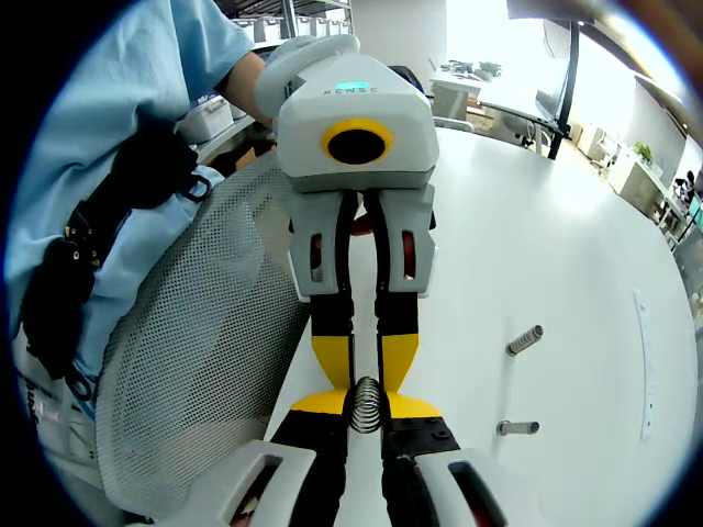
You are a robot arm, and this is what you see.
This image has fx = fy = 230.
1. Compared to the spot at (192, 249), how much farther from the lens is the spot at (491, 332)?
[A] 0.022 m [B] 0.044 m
[B] 0.044 m
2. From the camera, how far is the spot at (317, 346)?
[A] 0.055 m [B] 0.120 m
[B] 0.120 m
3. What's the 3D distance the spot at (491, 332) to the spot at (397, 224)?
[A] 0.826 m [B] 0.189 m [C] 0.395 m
[B] 0.189 m
